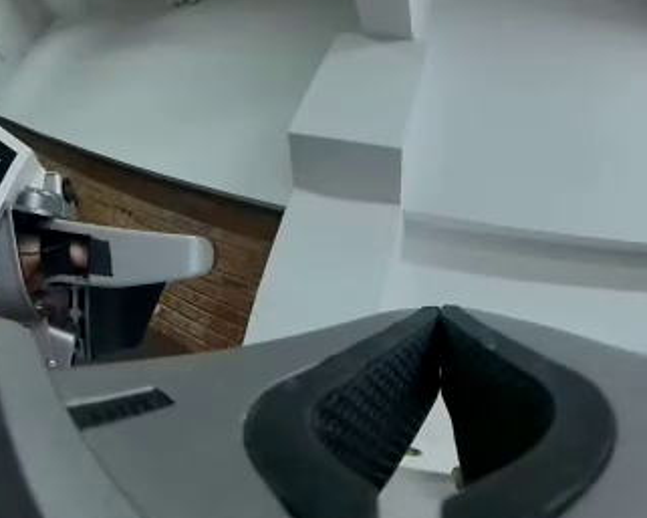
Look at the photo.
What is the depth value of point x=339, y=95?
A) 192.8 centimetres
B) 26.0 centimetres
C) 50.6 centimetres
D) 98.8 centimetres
D
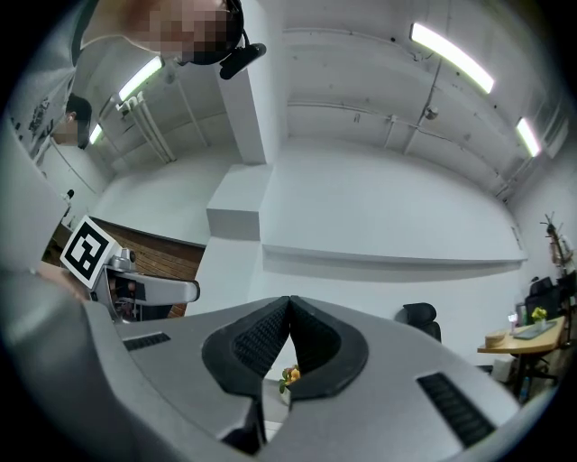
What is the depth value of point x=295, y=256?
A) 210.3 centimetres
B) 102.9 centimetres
B
